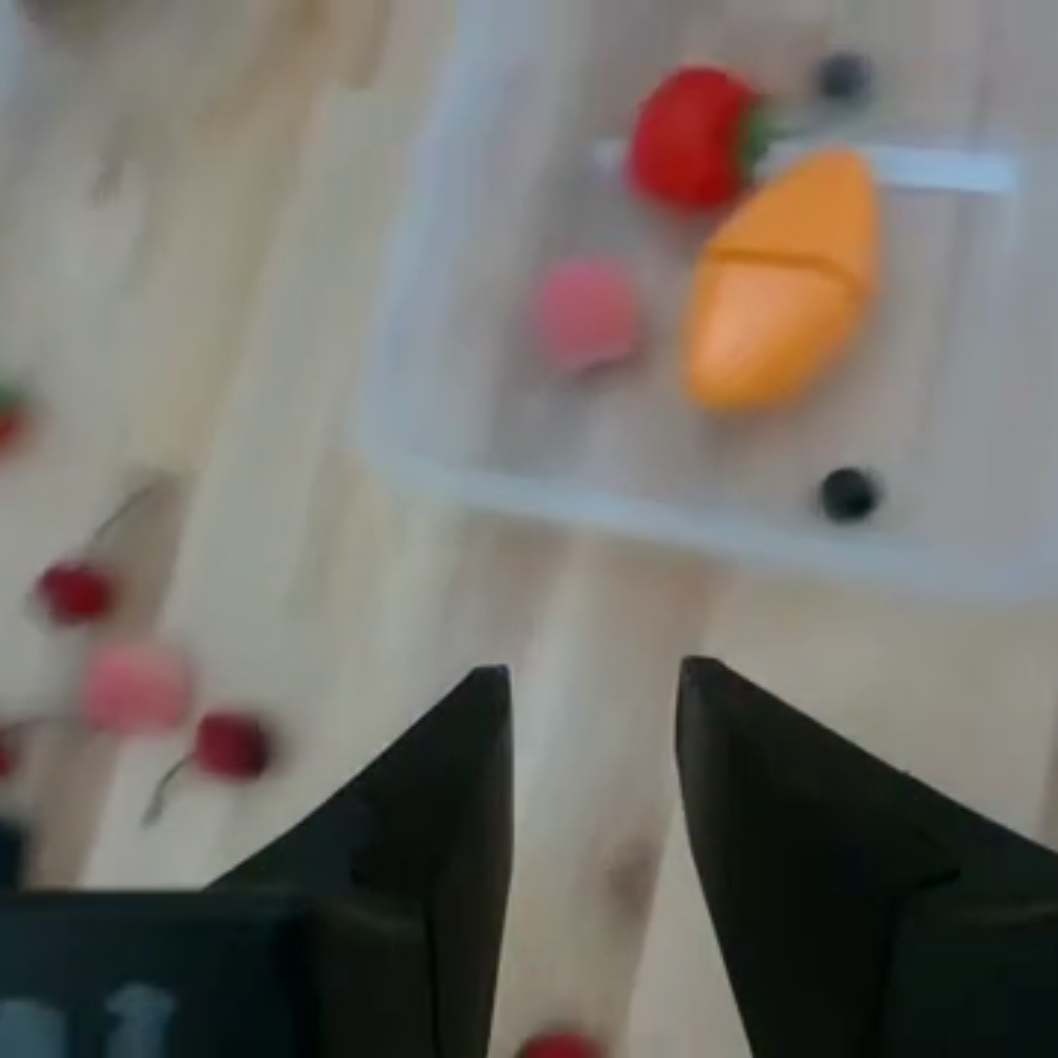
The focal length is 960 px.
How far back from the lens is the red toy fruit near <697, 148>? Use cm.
26.4 cm
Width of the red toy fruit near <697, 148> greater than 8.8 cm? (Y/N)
N
